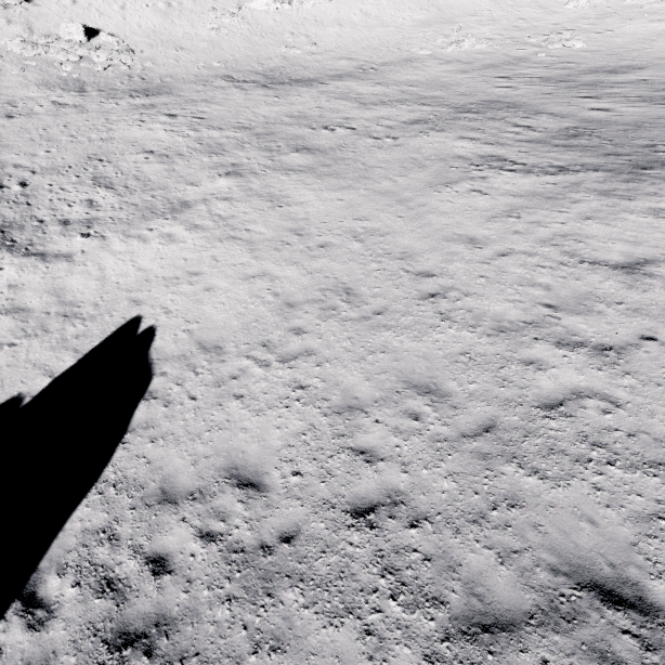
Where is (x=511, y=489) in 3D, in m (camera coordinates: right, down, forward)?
(3.03, 2.65, 5.87)

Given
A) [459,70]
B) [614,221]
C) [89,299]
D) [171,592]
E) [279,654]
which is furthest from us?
[459,70]

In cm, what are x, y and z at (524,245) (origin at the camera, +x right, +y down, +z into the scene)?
(577, -261, 1052)

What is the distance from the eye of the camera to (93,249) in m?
13.6

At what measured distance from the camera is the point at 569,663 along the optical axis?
13.9 feet

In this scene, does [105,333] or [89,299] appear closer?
[105,333]

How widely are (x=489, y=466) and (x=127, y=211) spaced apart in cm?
1686

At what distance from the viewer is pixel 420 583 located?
16.9 feet

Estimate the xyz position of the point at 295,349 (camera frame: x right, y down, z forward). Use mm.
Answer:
(-995, 450, 9170)

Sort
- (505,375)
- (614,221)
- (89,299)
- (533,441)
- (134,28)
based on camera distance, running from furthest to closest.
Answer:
1. (134,28)
2. (89,299)
3. (614,221)
4. (505,375)
5. (533,441)

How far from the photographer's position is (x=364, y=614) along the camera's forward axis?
4.99m

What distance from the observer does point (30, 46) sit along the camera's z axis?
30.0 m

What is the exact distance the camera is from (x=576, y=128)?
16.5 meters

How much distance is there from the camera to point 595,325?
8019 millimetres

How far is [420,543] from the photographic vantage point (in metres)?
5.53

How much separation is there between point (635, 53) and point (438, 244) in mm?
32235

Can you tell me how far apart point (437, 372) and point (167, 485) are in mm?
6264

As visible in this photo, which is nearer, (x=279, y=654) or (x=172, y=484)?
(x=279, y=654)

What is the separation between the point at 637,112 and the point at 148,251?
24076mm

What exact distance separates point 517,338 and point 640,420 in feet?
8.78

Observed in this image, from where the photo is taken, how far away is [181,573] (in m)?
5.87

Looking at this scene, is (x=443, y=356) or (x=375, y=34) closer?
(x=443, y=356)

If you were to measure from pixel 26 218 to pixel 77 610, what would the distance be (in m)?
16.4
